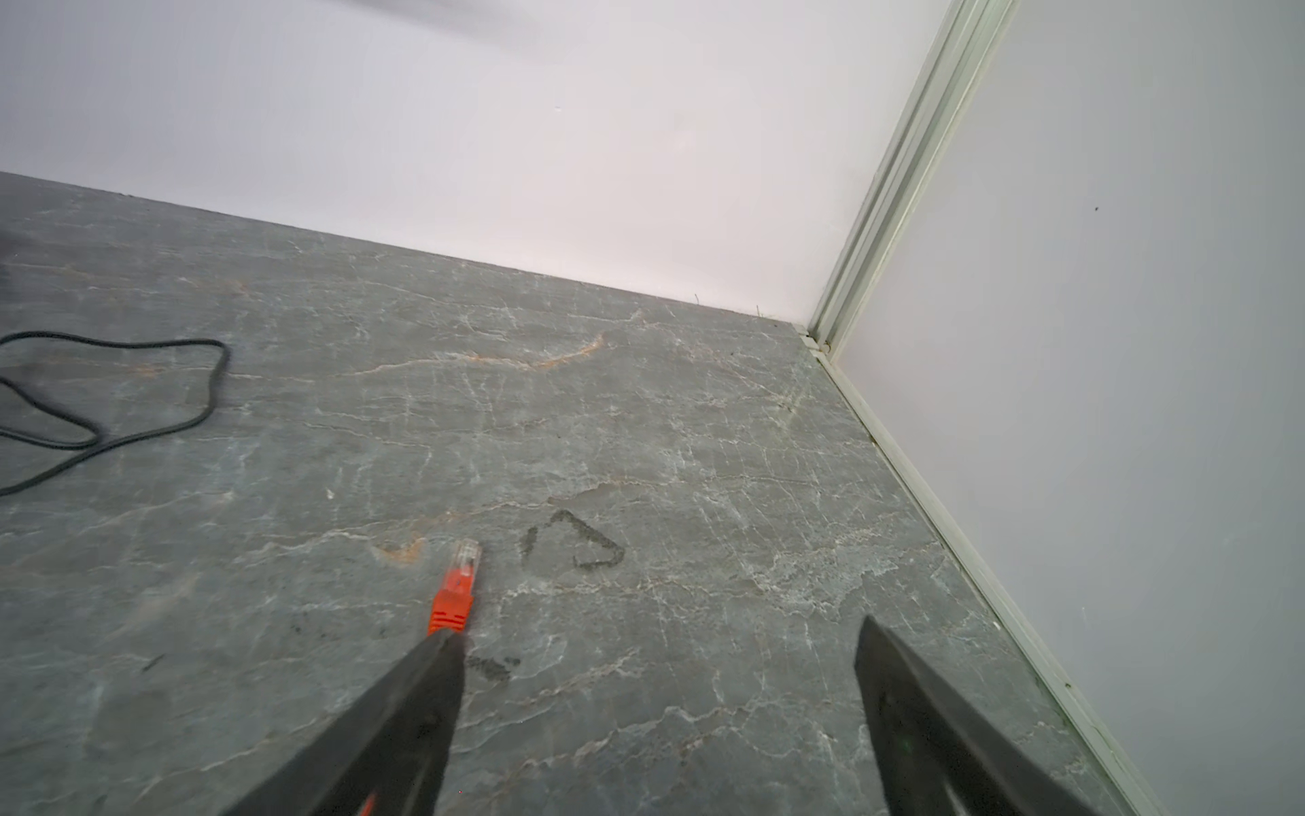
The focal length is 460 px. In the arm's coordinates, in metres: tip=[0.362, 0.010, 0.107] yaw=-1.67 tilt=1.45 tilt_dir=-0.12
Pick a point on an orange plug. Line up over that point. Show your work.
Orange plug: pixel (450, 607)
Where the gripper would land: below the picture
Gap right in the picture ~ -0.063 m
Gap up in the picture ~ 0.055 m
Picture right, in the arm's axes = (cos(yaw), sin(yaw)) = (cos(-1.67), sin(-1.67)) = (-0.099, -0.995)
Picture up, in the arm's axes = (-sin(yaw), cos(yaw)) = (0.995, -0.099)
Move = gap right * picture right + gap up * picture up = -0.063 * (-0.099, -0.995) + 0.055 * (0.995, -0.099) = (0.061, 0.057) m
Goal = tip + move = (0.362, 0.010) + (0.061, 0.057) = (0.423, 0.067) m
Length of the move = sqrt(0.061**2 + 0.057**2) = 0.083 m
Lined up to begin with (within 0.02 m)? 0.083 >= 0.02, so no
